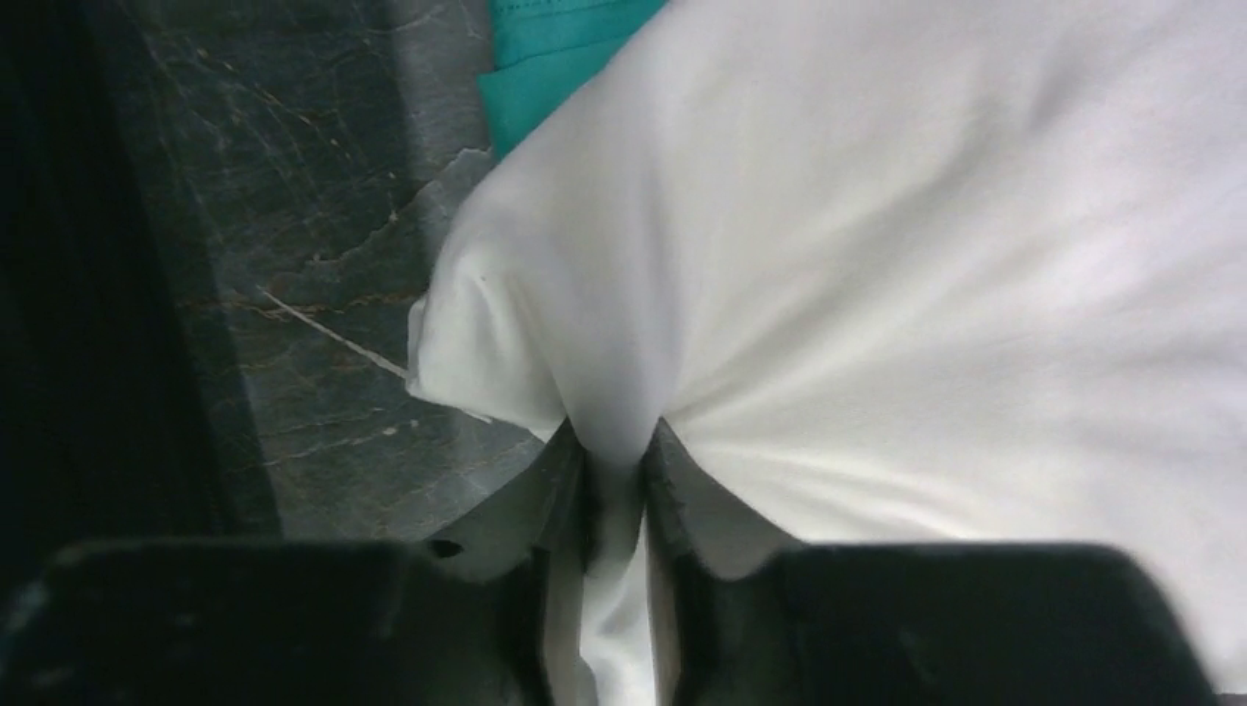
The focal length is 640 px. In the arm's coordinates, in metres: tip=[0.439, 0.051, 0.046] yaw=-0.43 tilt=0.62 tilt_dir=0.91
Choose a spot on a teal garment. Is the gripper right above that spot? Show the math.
Teal garment: pixel (561, 37)
Going straight down, the gripper lands at: (613, 426)
Error right in the picture ≈ -0.009 m
Error up in the picture ≈ 0.088 m
Picture right, in the arm's axes = (cos(yaw), sin(yaw)) = (cos(-0.43), sin(-0.43)) = (0.909, -0.417)
Picture up, in the arm's axes = (-sin(yaw), cos(yaw)) = (0.417, 0.909)
Move = error right · picture right + error up · picture up = -0.009 · (0.909, -0.417) + 0.088 · (0.417, 0.909) = (0.029, 0.084) m
Target = tip + move = (0.439, 0.051) + (0.029, 0.084) = (0.468, 0.135) m
Distance to move = √(0.029² + 0.084²) = 0.089 m
Lined up (within 0.02 m)? 0.089 ≥ 0.02, so no
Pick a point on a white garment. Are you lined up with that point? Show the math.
White garment: pixel (859, 239)
Going straight down, the gripper lands at: (613, 426)
Error right in the picture ≈ 0.062 m
Error up in the picture ≈ 0.042 m
Picture right, in the arm's axes = (cos(yaw), sin(yaw)) = (cos(-0.43), sin(-0.43)) = (0.909, -0.417)
Picture up, in the arm's axes = (-sin(yaw), cos(yaw)) = (0.417, 0.909)
Move = error right · picture right + error up · picture up = 0.062 · (0.909, -0.417) + 0.042 · (0.417, 0.909) = (0.074, 0.012) m
Target = tip + move = (0.439, 0.051) + (0.074, 0.012) = (0.513, 0.063) m
Distance to move = √(0.074² + 0.012²) = 0.075 m
Lined up (within 0.02 m)? 0.075 ≥ 0.02, so no
